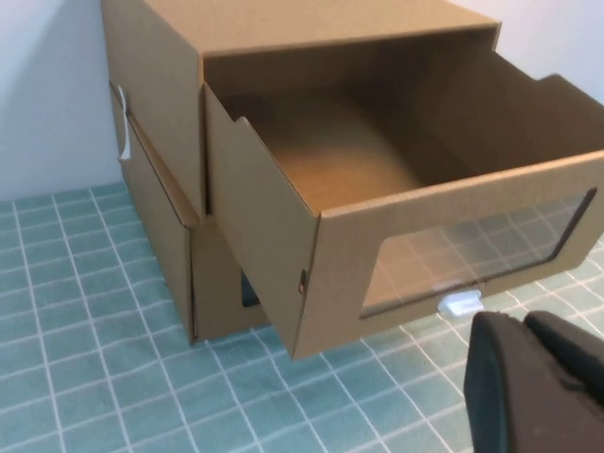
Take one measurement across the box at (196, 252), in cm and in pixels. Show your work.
Physical size ≈ 19.0 cm
Edges: (154, 149), (229, 333)
Apparent size = sqrt((229 - 154)^2 + (333 - 149)^2) = 199 px
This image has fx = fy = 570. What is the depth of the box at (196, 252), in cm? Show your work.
Depth = focal length * physical size / apparent size = 570 * 19.0 / 199 = 54.4 cm
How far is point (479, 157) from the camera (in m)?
0.56
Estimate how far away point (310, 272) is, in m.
0.33
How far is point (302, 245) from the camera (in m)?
0.33
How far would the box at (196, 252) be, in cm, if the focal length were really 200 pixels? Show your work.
Depth = focal length * physical size / apparent size = 200 * 19.0 / 199 = 19.1 cm
